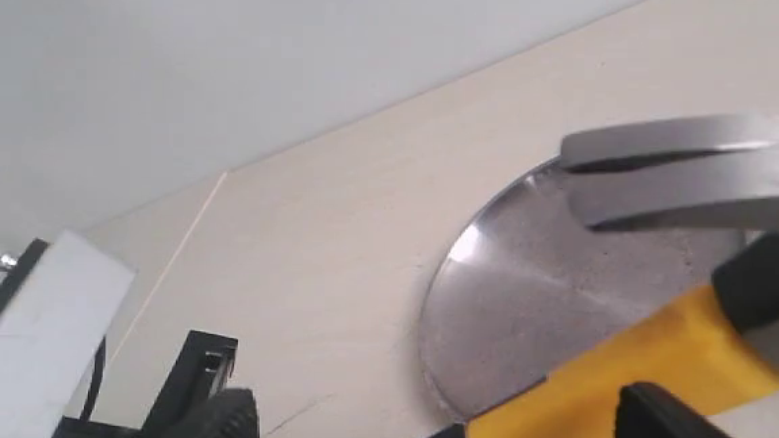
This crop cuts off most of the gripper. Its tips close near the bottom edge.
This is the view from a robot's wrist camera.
> Is the separation between the plate at (541, 287) and the tool tip below 21 centimeters? Yes or no?
No
